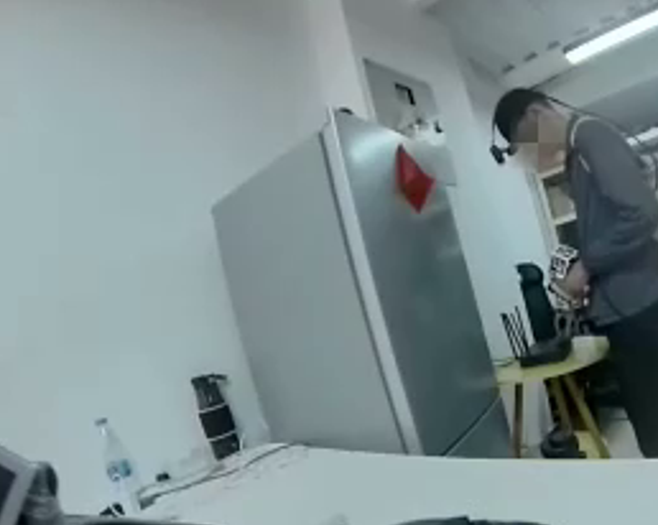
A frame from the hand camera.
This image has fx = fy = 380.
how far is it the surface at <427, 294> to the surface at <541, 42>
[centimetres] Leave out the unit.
311.6
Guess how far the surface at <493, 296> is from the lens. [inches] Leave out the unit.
74.4
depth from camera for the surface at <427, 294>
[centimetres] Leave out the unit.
98.6
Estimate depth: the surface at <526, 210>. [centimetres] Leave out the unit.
291.6
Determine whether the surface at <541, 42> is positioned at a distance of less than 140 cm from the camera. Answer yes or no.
no
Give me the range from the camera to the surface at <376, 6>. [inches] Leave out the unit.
77.0
